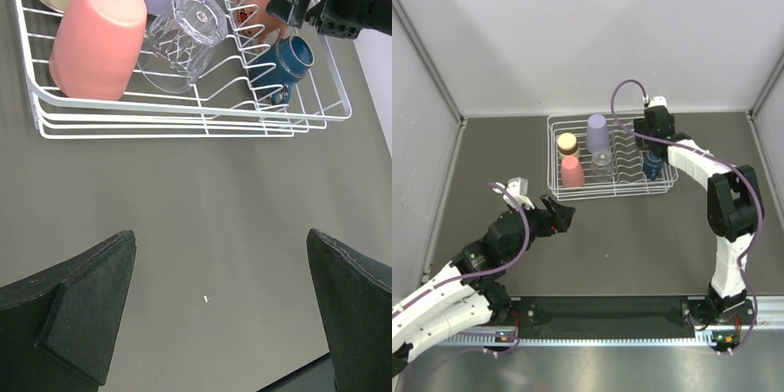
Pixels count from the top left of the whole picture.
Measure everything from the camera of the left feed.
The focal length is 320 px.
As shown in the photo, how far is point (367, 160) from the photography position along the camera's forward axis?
2.073 feet

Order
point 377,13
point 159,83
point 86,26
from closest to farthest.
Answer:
point 86,26, point 377,13, point 159,83

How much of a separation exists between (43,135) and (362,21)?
0.354 meters

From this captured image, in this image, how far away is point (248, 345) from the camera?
376 mm

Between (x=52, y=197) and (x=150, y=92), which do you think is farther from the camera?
(x=150, y=92)

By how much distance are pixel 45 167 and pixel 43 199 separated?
1.30 inches

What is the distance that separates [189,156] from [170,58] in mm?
118

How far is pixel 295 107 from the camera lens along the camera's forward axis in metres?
0.554

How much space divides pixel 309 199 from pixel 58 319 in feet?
1.554

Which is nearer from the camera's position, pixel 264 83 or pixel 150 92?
pixel 150 92

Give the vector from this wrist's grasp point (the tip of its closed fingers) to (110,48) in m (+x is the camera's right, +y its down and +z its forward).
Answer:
(-0.081, -0.140, 0.117)

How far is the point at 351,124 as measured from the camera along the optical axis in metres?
0.636

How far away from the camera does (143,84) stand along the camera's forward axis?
396 millimetres

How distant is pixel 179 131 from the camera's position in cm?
41.2

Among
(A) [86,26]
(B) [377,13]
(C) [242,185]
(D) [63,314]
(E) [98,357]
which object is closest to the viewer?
(D) [63,314]

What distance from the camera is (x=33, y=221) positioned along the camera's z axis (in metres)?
0.301

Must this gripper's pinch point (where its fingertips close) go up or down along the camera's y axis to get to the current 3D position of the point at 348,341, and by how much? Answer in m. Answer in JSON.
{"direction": "down", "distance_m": 0.027}

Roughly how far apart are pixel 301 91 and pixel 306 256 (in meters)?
0.304

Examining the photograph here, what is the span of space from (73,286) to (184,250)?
28.1cm

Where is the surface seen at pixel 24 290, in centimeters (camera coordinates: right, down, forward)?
(-4.3, 2.4, 8.3)

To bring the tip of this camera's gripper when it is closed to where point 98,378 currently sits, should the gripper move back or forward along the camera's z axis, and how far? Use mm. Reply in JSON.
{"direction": "back", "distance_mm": 40}

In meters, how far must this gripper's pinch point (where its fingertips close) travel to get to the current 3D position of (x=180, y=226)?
0.229

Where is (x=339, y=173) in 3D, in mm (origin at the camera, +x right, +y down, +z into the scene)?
(263, -41, 566)

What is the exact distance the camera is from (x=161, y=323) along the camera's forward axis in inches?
13.10

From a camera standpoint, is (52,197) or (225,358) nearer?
(52,197)

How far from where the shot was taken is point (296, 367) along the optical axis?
402mm

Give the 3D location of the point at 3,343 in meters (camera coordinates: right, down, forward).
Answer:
(-0.037, 0.028, 0.064)
